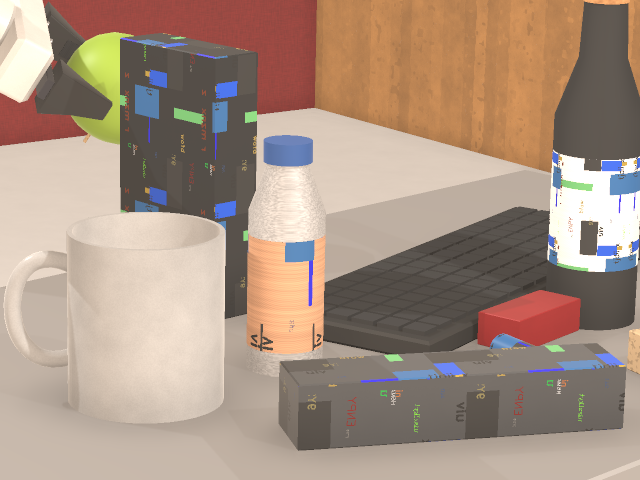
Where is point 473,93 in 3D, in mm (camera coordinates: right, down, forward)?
(354, -338, 5088)

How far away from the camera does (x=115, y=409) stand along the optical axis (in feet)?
4.127

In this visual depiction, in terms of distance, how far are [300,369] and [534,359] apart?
5.37 inches

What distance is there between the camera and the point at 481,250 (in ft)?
5.205

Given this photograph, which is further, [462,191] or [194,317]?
[462,191]

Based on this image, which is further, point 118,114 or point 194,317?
point 118,114

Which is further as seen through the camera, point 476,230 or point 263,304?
point 476,230

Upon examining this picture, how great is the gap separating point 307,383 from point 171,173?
29.5 cm

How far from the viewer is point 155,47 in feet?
4.774

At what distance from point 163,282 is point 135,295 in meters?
0.017

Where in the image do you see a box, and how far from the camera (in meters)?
(450, 395), 1.233 meters

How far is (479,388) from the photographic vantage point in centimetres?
123.7

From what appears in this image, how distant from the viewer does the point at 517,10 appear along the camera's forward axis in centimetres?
492.9

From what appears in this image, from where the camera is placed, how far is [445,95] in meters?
5.170

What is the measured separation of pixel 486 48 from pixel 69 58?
136.30 inches

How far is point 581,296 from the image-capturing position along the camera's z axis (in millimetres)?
1453

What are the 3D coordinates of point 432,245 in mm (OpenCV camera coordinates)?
(81, 4, 1597)

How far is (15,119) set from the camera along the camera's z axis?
199.79 inches
